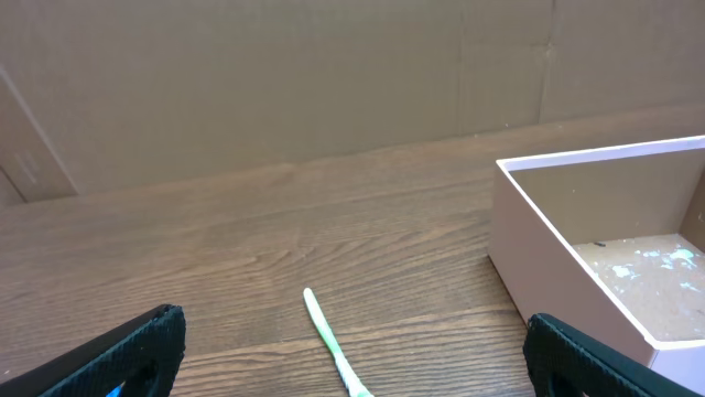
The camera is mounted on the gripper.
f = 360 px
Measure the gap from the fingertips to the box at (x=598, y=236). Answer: 0.344 m
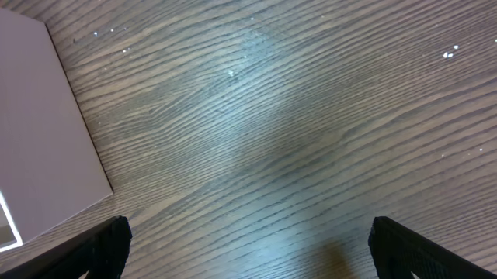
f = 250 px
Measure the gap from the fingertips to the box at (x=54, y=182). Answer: 0.188 m
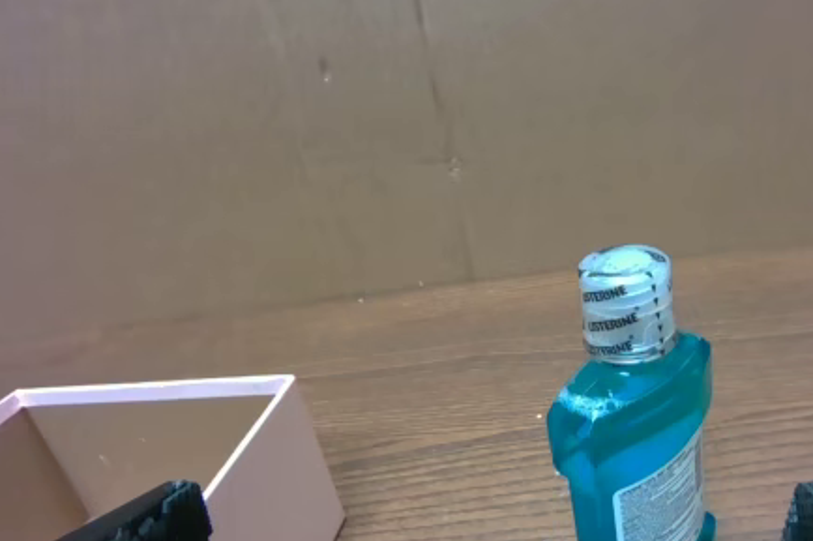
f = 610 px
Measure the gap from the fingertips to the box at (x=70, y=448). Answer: 0.383 m
